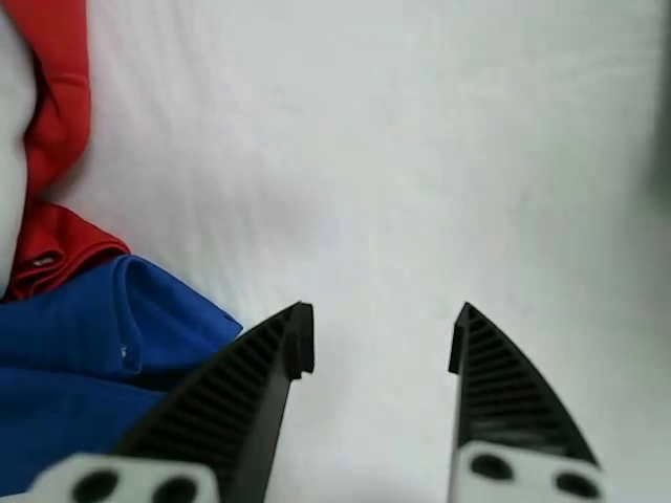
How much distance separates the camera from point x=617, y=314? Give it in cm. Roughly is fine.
About 18 centimetres.
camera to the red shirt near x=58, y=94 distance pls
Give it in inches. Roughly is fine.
About 6 inches.
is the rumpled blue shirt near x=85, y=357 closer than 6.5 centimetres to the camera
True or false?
False.
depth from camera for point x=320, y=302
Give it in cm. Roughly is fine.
About 19 centimetres.
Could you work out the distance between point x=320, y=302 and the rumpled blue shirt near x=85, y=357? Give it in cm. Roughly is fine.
About 9 centimetres.
